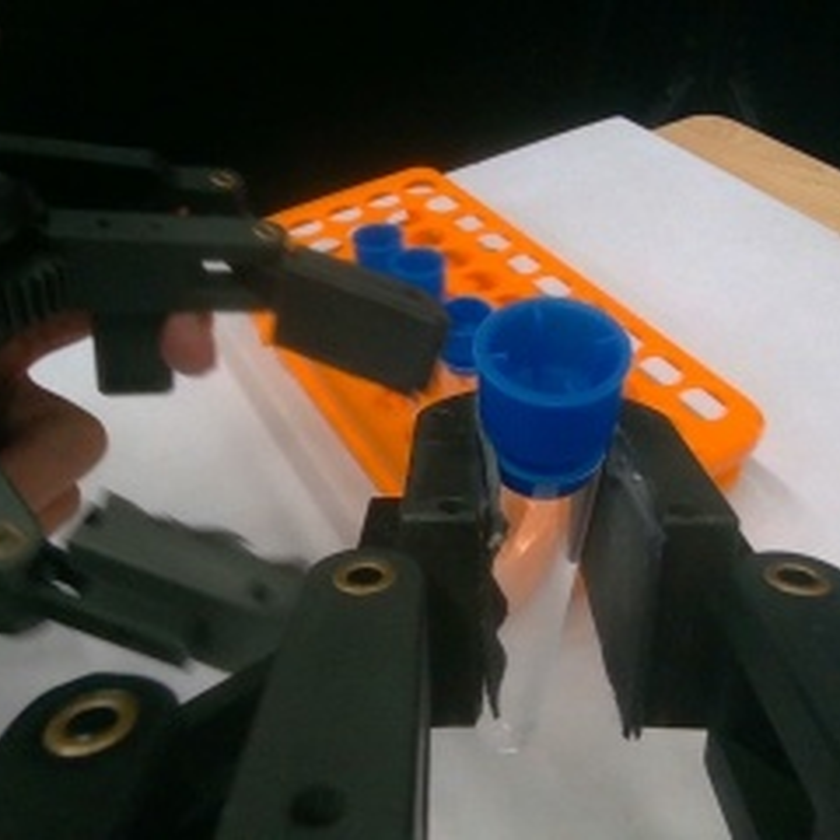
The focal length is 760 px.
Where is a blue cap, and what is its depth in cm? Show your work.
Position in the image: (551, 348)
Opposite edges: (554, 299), (554, 495)
Size in the image = 495 - 299 = 196 px
True size: about 2.0 cm
Distance from the camera = focal length * true size / size in the image = 760 * 2.0 / 196 = 7.8 cm
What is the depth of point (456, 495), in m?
0.074
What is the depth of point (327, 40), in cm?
105.2
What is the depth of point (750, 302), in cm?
39.7
